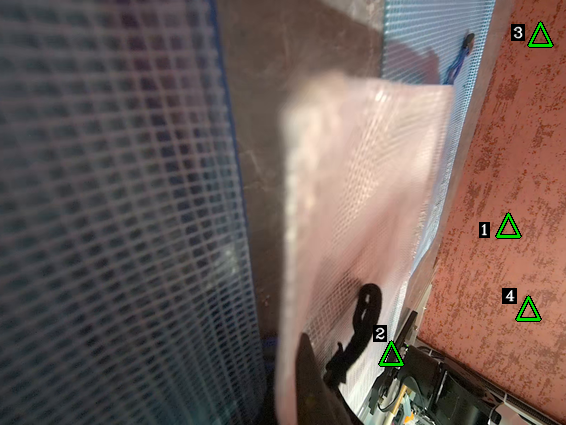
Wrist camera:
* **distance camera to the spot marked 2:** 40.4 cm
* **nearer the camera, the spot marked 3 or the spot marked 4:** The spot marked 3
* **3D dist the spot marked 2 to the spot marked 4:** 40.1 cm
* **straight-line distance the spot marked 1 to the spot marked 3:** 34.8 cm
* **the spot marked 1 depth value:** 50.7 cm
